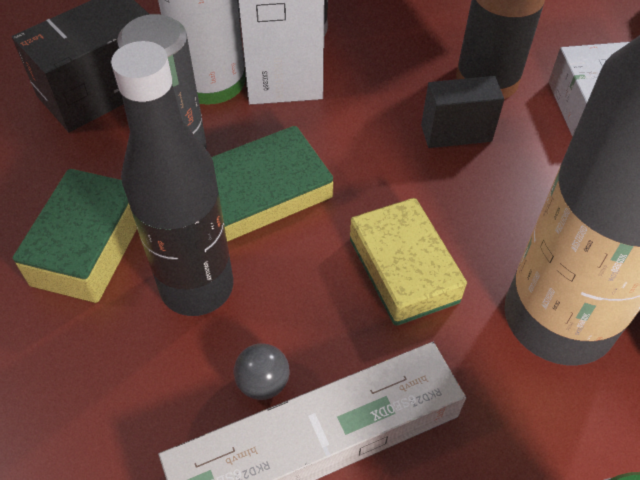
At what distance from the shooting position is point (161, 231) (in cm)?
47.3

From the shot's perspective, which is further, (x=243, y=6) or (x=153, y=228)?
(x=243, y=6)

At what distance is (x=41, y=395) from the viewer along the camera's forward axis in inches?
20.68

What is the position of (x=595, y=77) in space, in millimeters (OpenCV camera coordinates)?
(252, -149, 660)

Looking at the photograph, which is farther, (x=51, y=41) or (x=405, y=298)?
(x=51, y=41)

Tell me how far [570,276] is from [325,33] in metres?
0.414

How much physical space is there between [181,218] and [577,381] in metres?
0.312

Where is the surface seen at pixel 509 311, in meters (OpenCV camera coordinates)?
(0.146, 0.055, 0.555)

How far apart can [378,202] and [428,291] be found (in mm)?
118

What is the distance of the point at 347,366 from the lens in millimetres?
540

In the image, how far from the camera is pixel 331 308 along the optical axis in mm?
569

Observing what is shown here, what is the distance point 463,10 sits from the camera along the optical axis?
0.786 m

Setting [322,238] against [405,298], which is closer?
[405,298]

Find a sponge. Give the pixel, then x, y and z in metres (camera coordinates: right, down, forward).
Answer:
(78,237), at (-0.187, -0.002, 0.557)

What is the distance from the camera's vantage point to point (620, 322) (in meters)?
0.493

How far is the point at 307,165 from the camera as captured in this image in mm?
619

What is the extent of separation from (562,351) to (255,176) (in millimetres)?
282

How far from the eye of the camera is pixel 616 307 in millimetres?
471
